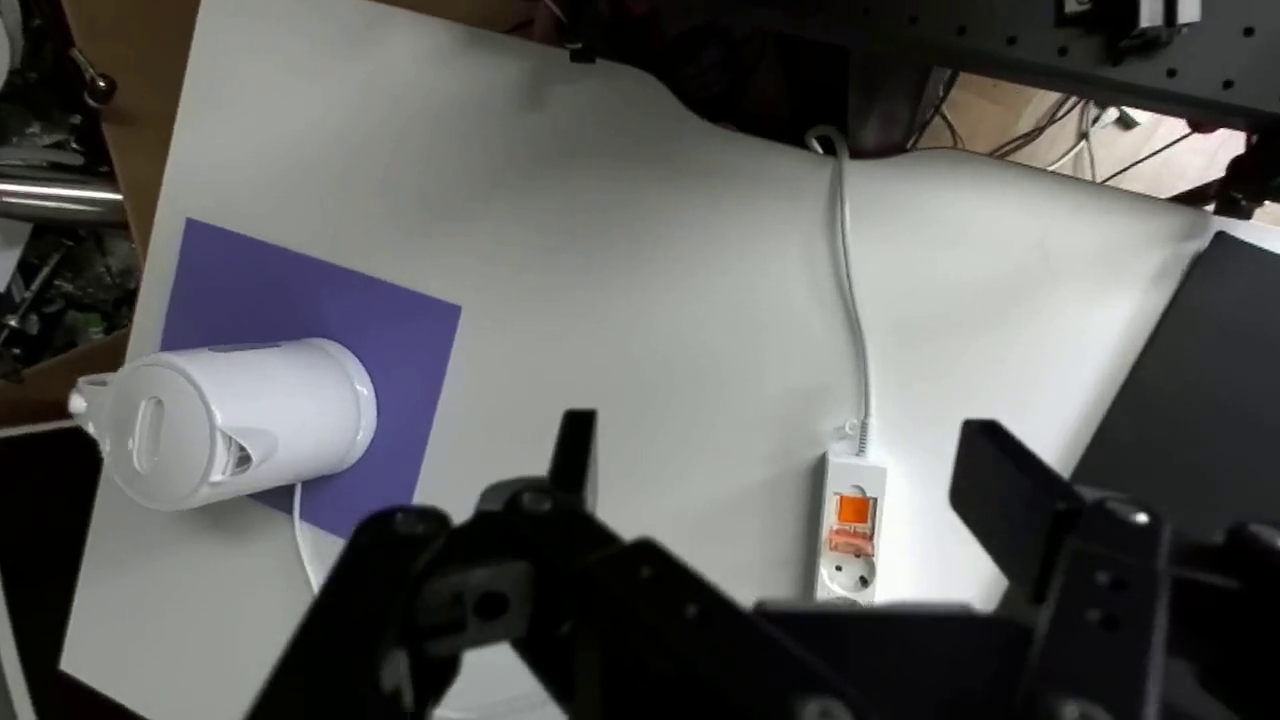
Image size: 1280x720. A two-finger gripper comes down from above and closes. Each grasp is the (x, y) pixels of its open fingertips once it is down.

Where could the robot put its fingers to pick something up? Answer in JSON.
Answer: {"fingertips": [[807, 515], [891, 525]]}

